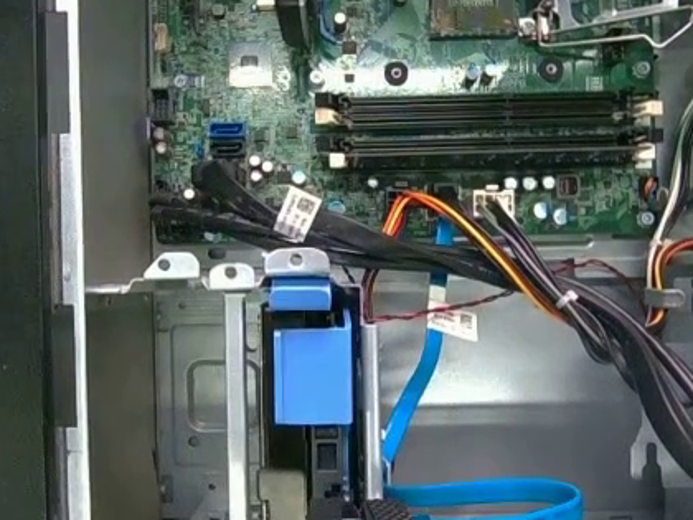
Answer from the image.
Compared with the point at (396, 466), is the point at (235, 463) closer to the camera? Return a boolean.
true

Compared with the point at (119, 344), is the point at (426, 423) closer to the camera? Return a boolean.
false

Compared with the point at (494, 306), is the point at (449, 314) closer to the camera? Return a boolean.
true

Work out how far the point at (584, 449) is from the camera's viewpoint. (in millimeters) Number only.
337

